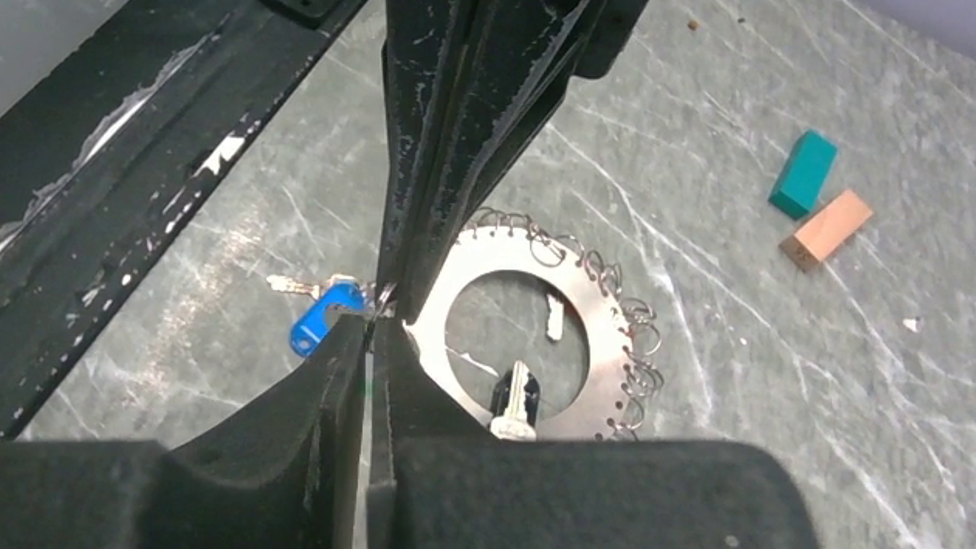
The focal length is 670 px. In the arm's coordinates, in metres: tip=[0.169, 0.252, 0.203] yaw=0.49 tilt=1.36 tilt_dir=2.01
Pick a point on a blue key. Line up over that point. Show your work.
Blue key: at (341, 298)
Spot straight below the gripper: (295, 481)
Gap right in the image ≈ 0.020 m
Gap up in the image ≈ 0.096 m
Image right, in the arm's axes = (cos(yaw), sin(yaw)) = (cos(0.49), sin(0.49)) = (0.882, 0.471)
Image up, in the arm's axes = (-sin(yaw), cos(yaw)) = (-0.471, 0.882)
Move = gap right × image right + gap up × image up = 0.020 × (0.882, 0.471) + 0.096 × (-0.471, 0.882) = (-0.028, 0.094) m
Goal = tip + move = (0.169, 0.252) + (-0.028, 0.094) = (0.141, 0.346) m
Distance to move = √((-0.028)² + 0.094²) = 0.098 m
Lined up already (within 0.02 m)? 0.098 ≥ 0.02, so no
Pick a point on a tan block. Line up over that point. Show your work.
Tan block: at (834, 224)
Spot straight below the gripper: (295, 481)
Gap right in the image ≈ 0.354 m
Gap up in the image ≈ 0.176 m
Image right, in the arm's axes = (cos(yaw), sin(yaw)) = (cos(0.49), sin(0.49)) = (0.882, 0.471)
Image up, in the arm's axes = (-sin(yaw), cos(yaw)) = (-0.471, 0.882)
Move = gap right × image right + gap up × image up = 0.354 × (0.882, 0.471) + 0.176 × (-0.471, 0.882) = (0.229, 0.322) m
Goal = tip + move = (0.169, 0.252) + (0.229, 0.322) = (0.398, 0.574) m
Distance to move = √(0.229² + 0.322²) = 0.395 m
Lined up already (within 0.02 m)? 0.395 ≥ 0.02, so no
